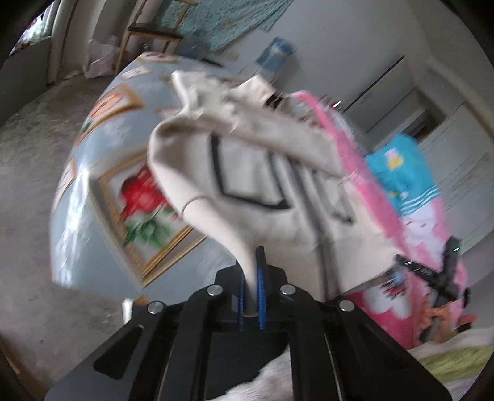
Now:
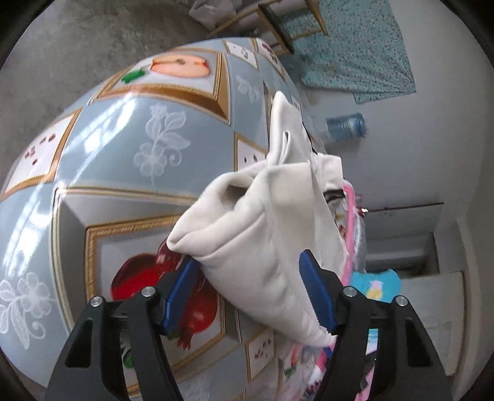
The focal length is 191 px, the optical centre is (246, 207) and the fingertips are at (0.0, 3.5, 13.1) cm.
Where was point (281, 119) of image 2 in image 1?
[185, 84]
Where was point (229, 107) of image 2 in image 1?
[144, 101]
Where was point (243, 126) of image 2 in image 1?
[159, 103]
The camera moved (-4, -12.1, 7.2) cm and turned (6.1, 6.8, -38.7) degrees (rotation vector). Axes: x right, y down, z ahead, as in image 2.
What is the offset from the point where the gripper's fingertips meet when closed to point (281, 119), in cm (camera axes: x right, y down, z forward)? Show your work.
Same point in image 1: (185, 84)
Lens distortion: too large to triangulate
Depth by eye ~ 25.4 cm
Right of the camera ~ 5.1 cm
Down from the camera ~ -12.8 cm
From the fingertips = (right, down, depth) - fingertips = (5.1, -12.8, 25.4) - (0.0, 3.5, 13.1) = (5.1, -16.3, 12.3) cm
If I closed now, would that point be between the fingertips? no
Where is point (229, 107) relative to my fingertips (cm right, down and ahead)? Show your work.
Same point in image 1: (144, 101)
Lens distortion: too large to triangulate
Depth by eye ~ 17.6 cm
Right of the camera ~ -1.7 cm
Down from the camera ~ -10.2 cm
From the fingertips = (right, down, depth) - fingertips = (-1.7, -10.2, 17.6) - (0.0, 3.5, 13.1) = (-1.7, -13.7, 4.5) cm
If I closed now, would that point be between the fingertips? no
